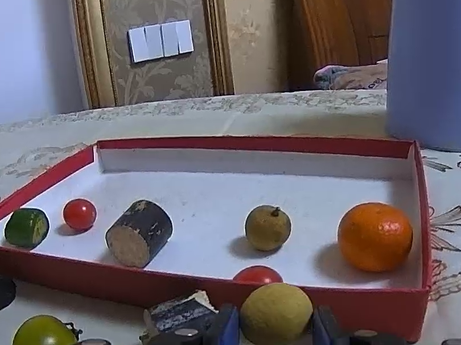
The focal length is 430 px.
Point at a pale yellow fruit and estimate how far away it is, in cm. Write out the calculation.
Pixel: (276, 313)
Edges: (245, 301), (304, 329)
Span in pixels = sqrt((304 - 245)**2 + (329 - 301)**2) = 65 px
Actual span ~ 2.2 cm
Distance = focal length * actual span / span in pixels = 430 * 2.2 / 65 = 14.6 cm
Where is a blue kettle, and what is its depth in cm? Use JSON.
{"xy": [456, 82], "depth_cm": 39.1}
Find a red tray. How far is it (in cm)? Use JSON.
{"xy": [206, 182], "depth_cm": 37.4}
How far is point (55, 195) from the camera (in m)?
0.363
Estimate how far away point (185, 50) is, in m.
1.080
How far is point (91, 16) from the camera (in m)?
0.894
